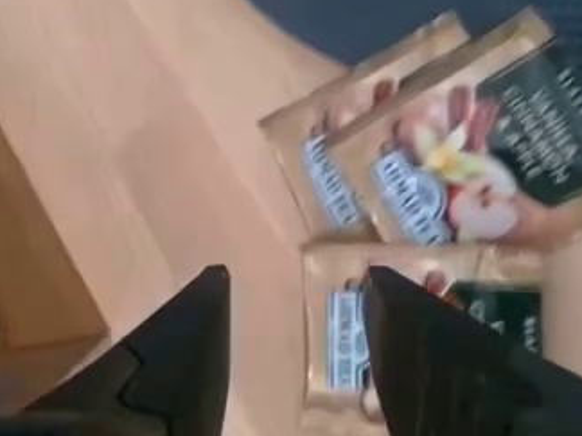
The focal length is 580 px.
Q: In this picture, how far from the camera is the spot at pixel (530, 70)?
(a) 9.0 centimeters
(b) 17.7 centimeters
(c) 4.6 centimeters
A: b
Q: What's the 3D distance the spot at pixel (232, 305) to the spot at pixel (193, 291)?
(a) 8.7 centimeters
(b) 3.5 centimeters
(c) 13.7 centimeters
(d) 5.5 centimeters
A: c
Q: What's the camera's distance to the spot at pixel (432, 2)?
(a) 10.5 centimeters
(b) 20.0 centimeters
A: b
Q: what depth is the spot at pixel (291, 164) at
(a) 12.0 centimeters
(b) 21.5 centimeters
A: b
Q: I want to know how far the spot at pixel (299, 87) is from the camera.
(a) 40.0 centimeters
(b) 12.1 centimeters
(c) 22.0 centimeters
(d) 72.7 centimeters
A: c
Q: Along the viewing direction, how far away is the spot at pixel (505, 322)?
(a) 18.1 centimeters
(b) 39.6 centimeters
A: a
